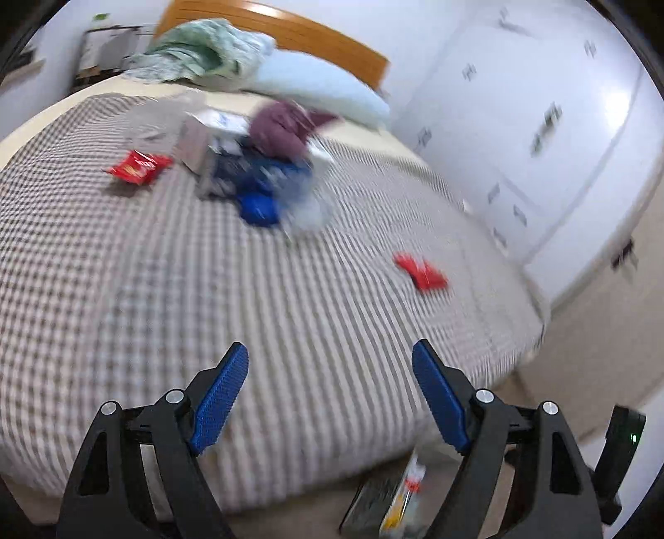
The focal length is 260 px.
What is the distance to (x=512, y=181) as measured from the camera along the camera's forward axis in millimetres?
1209

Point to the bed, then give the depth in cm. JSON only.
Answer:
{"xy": [124, 290], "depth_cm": 14.8}

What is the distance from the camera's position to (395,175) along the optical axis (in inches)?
28.66

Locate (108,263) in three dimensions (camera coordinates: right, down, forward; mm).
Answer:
(-180, -14, 151)

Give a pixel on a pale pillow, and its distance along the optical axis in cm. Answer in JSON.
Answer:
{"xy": [315, 89], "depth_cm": 97.6}

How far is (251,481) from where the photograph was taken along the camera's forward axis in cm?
11.7

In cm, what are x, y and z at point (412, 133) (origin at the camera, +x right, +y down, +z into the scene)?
(73.4, -130.7, 192.9)

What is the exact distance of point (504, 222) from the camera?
1.288 metres

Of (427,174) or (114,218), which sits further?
(427,174)

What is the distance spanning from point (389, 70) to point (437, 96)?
0.472 metres

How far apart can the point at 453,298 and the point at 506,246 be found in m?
1.287

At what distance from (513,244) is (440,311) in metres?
1.340

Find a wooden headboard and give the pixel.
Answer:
(290, 29)

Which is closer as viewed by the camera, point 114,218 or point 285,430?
point 285,430

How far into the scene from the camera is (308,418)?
15.6 centimetres

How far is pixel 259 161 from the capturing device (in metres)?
0.252

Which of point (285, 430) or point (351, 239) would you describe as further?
point (351, 239)

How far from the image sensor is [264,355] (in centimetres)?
17.4

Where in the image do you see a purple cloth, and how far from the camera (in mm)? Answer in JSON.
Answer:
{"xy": [286, 128], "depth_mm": 224}

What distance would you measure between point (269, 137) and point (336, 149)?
491mm

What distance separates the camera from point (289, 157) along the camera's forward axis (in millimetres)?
253
